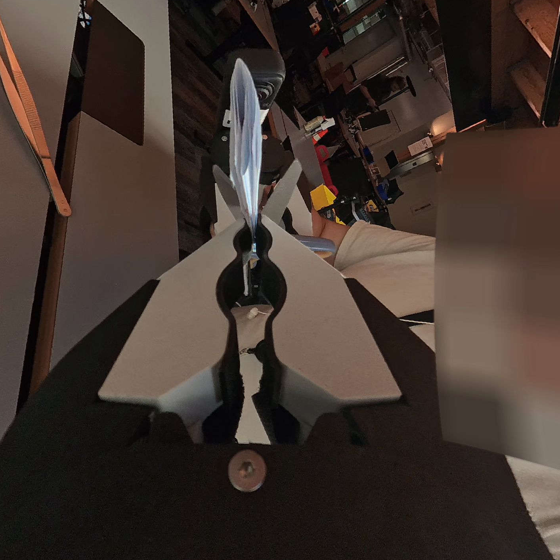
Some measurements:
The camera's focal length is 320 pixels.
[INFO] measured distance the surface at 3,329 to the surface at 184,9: 398.8 cm
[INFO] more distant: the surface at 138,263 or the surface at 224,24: the surface at 224,24
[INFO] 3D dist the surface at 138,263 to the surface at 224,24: 467.9 cm
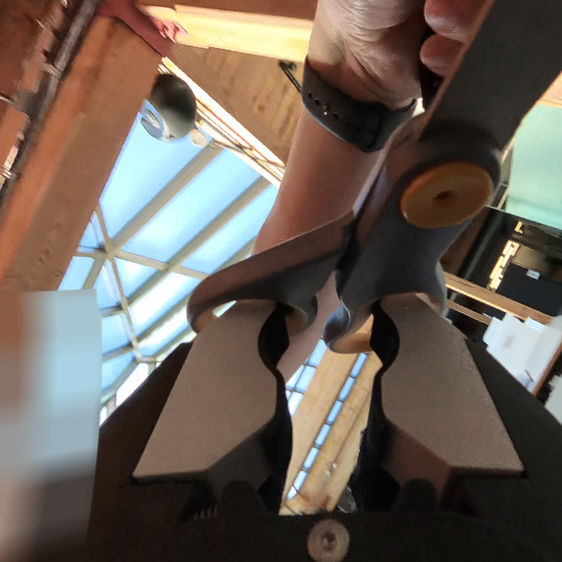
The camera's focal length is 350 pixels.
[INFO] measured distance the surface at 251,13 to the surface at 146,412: 144.4 cm
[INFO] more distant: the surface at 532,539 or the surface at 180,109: the surface at 180,109
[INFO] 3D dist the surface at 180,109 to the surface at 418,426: 206.8 cm
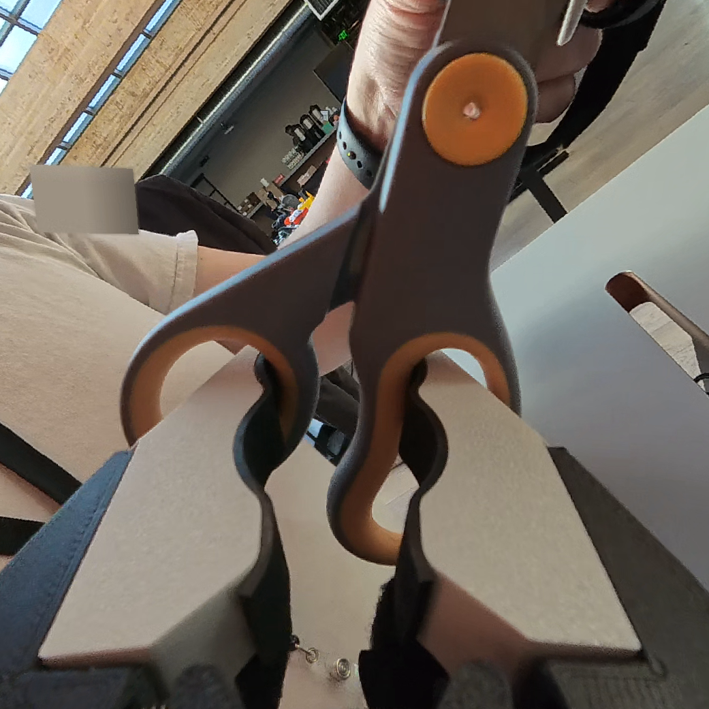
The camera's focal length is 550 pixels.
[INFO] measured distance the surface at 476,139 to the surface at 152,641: 9.7 cm
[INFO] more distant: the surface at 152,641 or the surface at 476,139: the surface at 476,139
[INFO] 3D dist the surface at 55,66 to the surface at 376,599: 600.8 cm
